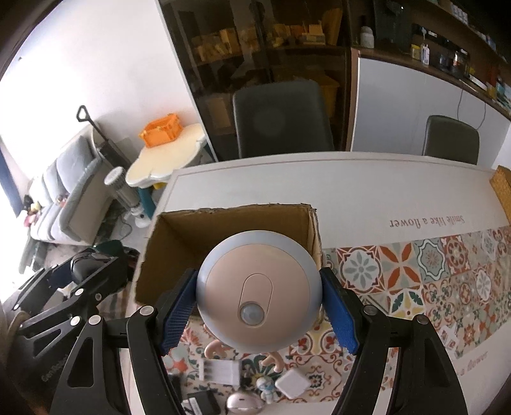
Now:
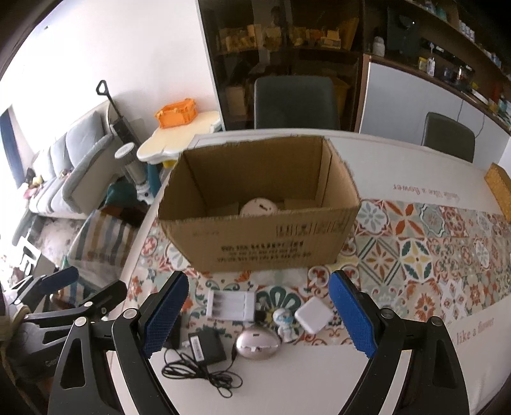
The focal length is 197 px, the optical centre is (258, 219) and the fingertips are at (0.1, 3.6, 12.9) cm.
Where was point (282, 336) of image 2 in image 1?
[265, 399]
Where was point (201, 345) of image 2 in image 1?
[198, 404]
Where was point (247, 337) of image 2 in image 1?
[235, 400]
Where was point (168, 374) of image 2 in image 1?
out of view
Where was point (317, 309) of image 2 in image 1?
[295, 380]
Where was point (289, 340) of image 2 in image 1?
[271, 402]
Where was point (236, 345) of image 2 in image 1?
[227, 404]
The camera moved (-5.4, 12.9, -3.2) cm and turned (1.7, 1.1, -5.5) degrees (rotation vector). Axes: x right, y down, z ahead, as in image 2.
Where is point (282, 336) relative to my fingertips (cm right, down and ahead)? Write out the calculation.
In image 1: (265, 399)
Lens distortion: too large to triangulate
Estimated depth ≈ 23.6 cm
Right of the camera ≈ 3.3 cm
Down from the camera ≈ 16.0 cm
Offset = (right, down, depth) − fingertips = (3.3, 16.0, 23.6) − (0.1, 3.6, 12.9) = (3.2, 12.4, 10.7) cm
Between the fingers? no
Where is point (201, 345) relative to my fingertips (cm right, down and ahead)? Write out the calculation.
In image 1: (198, 404)
Lens distortion: too large to triangulate
Estimated depth ≈ 22.8 cm
Right of the camera ≈ -8.0 cm
Down from the camera ≈ 17.6 cm
Offset = (right, down, depth) − fingertips = (-8.0, 17.6, 22.8) − (0.1, 3.6, 12.9) = (-8.1, 14.0, 9.9) cm
Between the fingers? no
